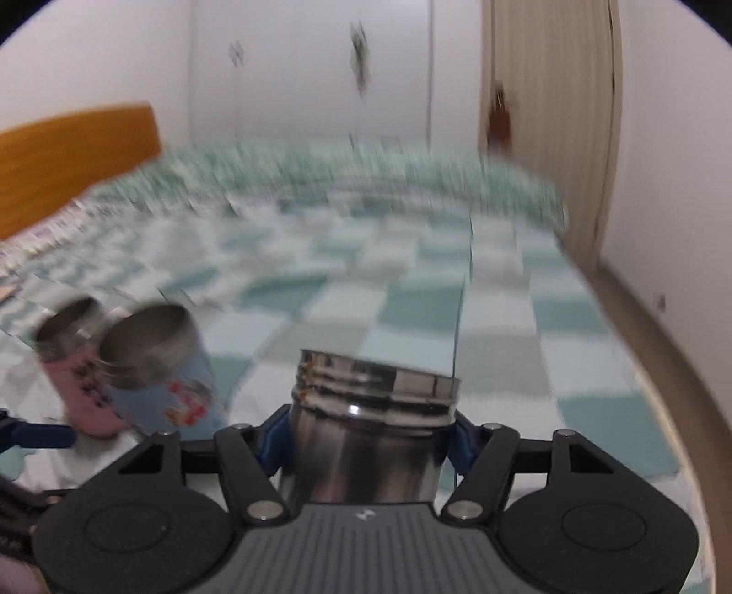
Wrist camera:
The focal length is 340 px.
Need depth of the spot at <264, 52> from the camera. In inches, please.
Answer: 62.8 in
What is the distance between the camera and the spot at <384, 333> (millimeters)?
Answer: 380 mm
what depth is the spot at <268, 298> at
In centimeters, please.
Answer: 44.9 cm
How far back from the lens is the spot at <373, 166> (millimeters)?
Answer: 873 mm
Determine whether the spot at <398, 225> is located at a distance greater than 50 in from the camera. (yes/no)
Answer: no
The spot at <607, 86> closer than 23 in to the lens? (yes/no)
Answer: no
